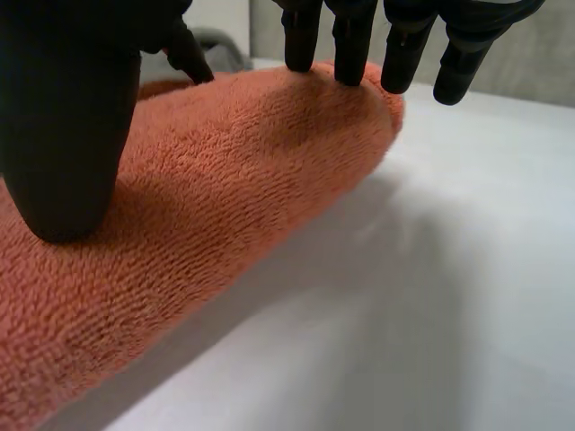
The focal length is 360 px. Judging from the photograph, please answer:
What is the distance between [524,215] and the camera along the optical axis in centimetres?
21.4

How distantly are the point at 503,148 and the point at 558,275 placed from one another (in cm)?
18.9

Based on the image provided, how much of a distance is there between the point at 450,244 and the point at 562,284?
5.0 cm

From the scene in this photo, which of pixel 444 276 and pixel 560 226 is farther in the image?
pixel 560 226

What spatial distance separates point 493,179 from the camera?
0.259m

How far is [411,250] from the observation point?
18.0 centimetres

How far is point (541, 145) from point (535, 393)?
0.296 m

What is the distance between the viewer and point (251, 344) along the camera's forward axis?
12.6 cm

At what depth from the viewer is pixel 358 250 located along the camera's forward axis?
0.178 m

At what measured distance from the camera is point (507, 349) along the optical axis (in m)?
0.129

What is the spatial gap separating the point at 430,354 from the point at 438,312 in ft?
0.073

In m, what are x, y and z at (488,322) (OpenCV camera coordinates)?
(0.081, 0.044, 0.139)

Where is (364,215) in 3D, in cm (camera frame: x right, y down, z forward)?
(4.7, 0.1, 20.8)

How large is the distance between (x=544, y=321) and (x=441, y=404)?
0.218 ft

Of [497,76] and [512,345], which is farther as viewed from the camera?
[497,76]

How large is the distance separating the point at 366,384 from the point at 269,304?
4.6 cm

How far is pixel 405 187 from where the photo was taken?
24.4 centimetres

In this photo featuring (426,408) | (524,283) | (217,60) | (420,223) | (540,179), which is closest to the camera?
(426,408)

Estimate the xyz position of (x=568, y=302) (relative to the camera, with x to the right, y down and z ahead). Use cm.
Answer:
(12.2, 3.9, 15.1)

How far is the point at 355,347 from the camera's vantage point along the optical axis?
126 millimetres

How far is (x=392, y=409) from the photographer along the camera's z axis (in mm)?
109

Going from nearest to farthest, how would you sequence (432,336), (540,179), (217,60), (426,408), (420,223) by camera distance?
(426,408)
(432,336)
(420,223)
(540,179)
(217,60)

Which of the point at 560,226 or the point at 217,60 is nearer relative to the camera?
the point at 560,226
